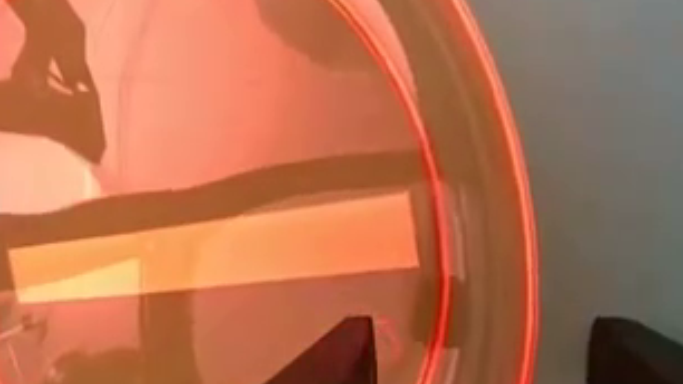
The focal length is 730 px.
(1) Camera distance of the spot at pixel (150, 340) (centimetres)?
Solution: 13.8
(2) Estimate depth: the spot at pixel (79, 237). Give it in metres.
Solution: 0.146
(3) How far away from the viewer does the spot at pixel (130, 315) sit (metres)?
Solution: 0.140
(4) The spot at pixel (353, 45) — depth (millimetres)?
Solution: 118
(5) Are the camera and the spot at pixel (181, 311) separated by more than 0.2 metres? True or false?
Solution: False
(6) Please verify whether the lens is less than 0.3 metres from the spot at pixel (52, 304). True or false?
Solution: True
